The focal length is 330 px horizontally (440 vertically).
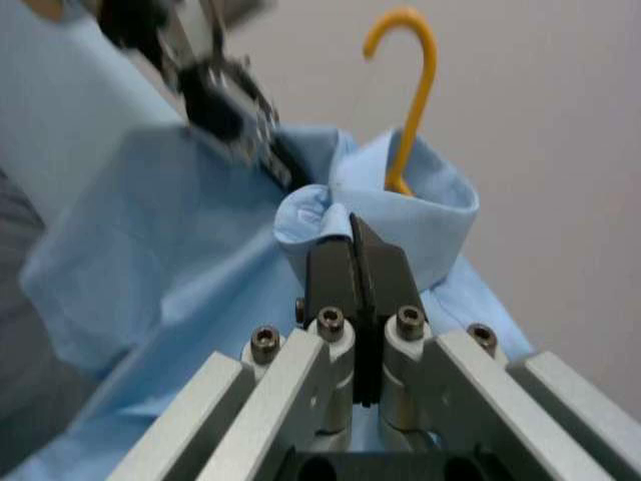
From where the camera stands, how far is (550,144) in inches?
24.17

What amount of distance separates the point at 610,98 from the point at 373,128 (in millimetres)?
422

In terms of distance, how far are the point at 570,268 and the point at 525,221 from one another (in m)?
0.099

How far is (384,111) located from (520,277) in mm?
370

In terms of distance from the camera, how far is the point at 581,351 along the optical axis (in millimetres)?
607

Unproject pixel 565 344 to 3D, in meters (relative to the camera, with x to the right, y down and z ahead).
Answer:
(0.472, 0.145, 0.615)

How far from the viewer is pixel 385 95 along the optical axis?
0.693 m

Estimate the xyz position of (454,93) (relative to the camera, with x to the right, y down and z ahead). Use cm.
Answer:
(27.4, -22.3, 65.0)

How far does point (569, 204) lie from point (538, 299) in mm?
144

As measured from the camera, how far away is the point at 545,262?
0.624 m

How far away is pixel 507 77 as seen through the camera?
62.7 cm

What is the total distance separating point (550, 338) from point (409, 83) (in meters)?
0.468

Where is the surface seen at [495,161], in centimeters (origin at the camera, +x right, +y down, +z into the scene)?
(35.6, -12.0, 64.9)

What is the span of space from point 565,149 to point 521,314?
0.808 feet

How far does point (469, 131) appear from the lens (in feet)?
2.122

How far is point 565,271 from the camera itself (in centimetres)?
61.3

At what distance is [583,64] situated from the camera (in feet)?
1.905

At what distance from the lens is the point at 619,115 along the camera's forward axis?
0.575m
